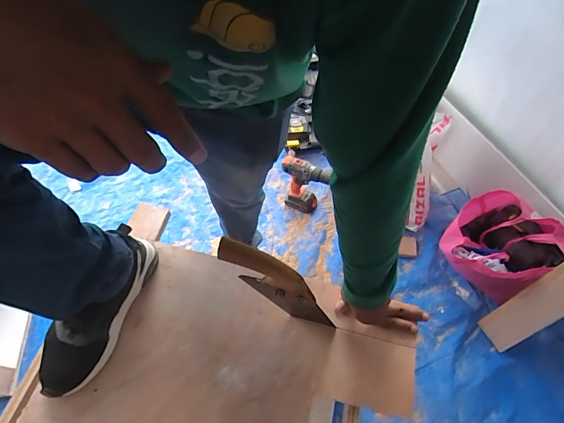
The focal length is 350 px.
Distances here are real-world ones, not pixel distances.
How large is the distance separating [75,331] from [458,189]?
1.33 metres

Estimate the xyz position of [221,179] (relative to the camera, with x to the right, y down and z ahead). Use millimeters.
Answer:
(-122, -63, 703)

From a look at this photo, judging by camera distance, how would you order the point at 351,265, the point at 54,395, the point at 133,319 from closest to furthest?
the point at 351,265 → the point at 54,395 → the point at 133,319

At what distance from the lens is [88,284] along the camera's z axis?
513 millimetres

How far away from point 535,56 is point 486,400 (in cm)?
109.7

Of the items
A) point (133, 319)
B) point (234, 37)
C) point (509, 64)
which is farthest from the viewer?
point (509, 64)

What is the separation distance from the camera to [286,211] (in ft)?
4.54

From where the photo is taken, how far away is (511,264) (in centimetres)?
106.0

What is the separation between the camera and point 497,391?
3.396 feet

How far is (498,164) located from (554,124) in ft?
0.65

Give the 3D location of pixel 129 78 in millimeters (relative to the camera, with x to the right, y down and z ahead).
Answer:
(-94, -82, 217)

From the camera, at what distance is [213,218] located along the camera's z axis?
1349 millimetres

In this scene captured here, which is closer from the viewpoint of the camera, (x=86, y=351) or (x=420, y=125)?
(x=420, y=125)

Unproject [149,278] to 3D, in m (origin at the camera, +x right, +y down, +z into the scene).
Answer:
(-0.254, 0.128, 0.678)

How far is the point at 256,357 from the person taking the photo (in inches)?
23.96

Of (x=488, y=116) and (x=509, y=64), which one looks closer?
(x=509, y=64)

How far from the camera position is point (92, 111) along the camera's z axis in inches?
7.99

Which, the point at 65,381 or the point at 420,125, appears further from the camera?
the point at 65,381

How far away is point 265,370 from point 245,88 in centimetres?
46.3

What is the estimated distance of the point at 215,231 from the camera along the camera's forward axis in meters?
1.33

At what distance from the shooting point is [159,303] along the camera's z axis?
0.67m

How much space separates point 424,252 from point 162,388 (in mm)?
1022

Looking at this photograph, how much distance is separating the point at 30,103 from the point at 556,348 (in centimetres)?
146.5
